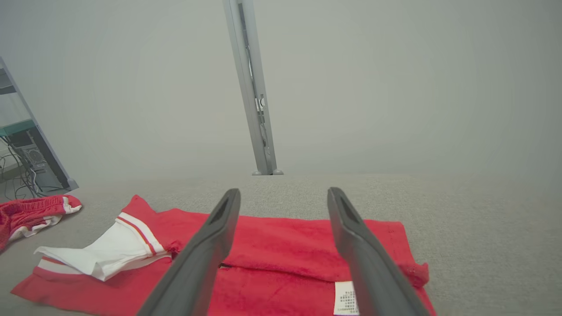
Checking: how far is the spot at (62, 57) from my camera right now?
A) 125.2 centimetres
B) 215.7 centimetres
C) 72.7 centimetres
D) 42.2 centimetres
C
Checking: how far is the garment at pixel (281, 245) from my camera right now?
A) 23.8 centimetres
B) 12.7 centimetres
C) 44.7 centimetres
A
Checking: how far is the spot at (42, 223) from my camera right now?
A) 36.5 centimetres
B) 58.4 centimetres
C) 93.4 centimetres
A
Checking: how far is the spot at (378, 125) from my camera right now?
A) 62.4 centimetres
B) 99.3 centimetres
A
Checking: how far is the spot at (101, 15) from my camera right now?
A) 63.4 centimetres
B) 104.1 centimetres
A
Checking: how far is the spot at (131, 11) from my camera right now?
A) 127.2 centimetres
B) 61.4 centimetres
B
